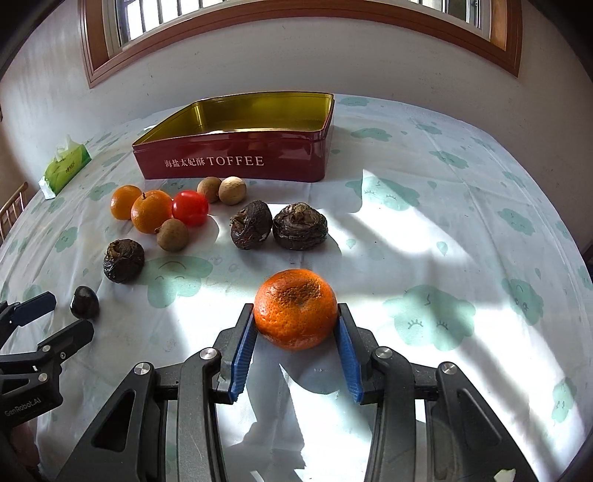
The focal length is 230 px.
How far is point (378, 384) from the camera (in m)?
0.062
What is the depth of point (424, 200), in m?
0.191
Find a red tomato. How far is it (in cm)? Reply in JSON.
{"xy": [190, 204], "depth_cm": 16.2}
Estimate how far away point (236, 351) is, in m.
0.077
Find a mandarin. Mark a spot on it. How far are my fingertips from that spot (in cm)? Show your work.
Where the fingertips would meet: pixel (297, 314), depth ≈ 12.9 cm
Mandarin: pixel (295, 305), depth ≈ 9.9 cm
Ahead = object depth − fingertip depth = 9.9 − 12.9 = -3.0 cm
Right of the fingertips ≈ -0.1 cm
Down from the fingertips ≈ -1.3 cm
Distance = √(ahead² + right² + down²) = √((-3.0)² + (-0.1)² + (-1.3)²) = 3.3 cm
